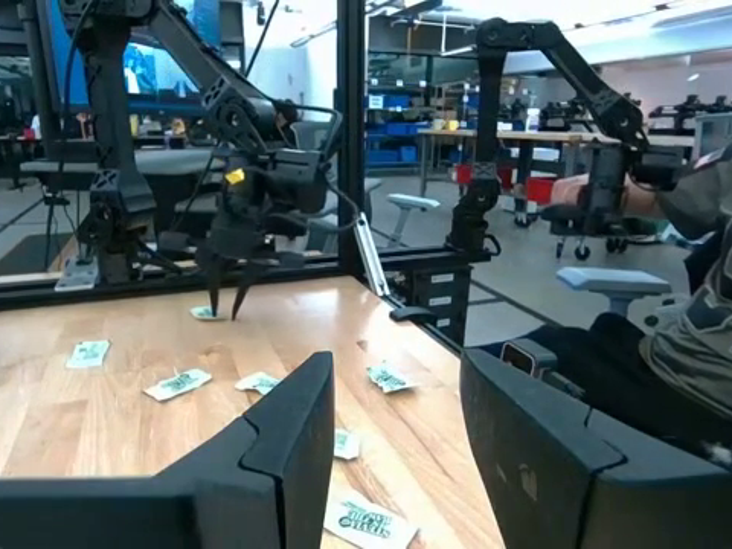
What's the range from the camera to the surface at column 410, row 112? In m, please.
5.171m
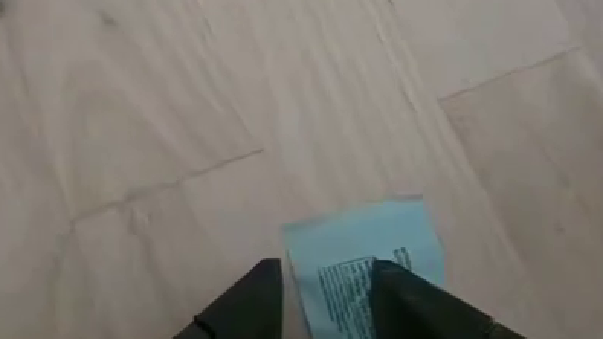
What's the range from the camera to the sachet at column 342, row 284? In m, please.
0.107m
